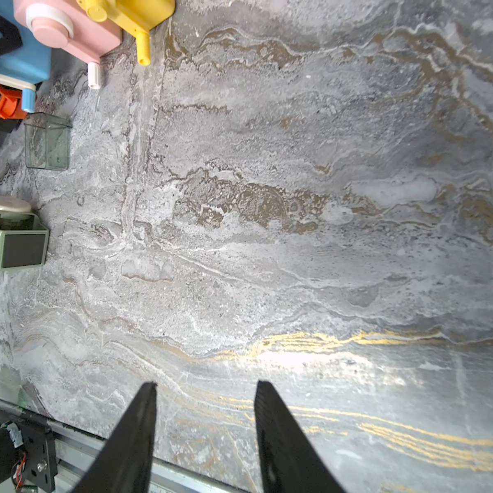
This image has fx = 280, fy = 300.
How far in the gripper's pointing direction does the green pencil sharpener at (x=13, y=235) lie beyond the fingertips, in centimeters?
about 22.3 cm

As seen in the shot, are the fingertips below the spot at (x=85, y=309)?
yes

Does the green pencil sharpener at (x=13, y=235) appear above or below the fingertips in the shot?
above

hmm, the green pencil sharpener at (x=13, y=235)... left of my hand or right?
left

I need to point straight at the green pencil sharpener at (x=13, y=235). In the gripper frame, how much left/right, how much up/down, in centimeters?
left by 22.6 cm; down by 4.8 cm

